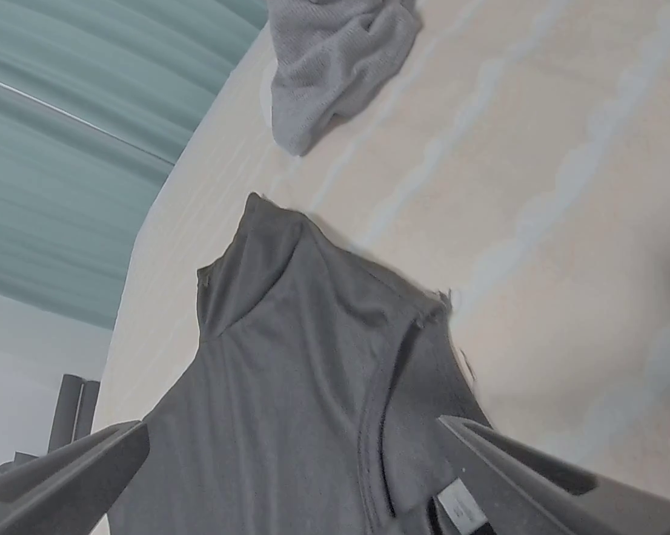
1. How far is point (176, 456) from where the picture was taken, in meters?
0.276 m
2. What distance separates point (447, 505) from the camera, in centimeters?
10.7 cm
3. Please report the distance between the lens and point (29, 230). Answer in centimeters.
136.0 cm
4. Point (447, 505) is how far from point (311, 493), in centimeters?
8.2 cm
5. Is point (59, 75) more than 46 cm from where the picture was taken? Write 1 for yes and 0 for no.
1
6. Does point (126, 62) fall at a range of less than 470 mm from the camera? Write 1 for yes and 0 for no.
0
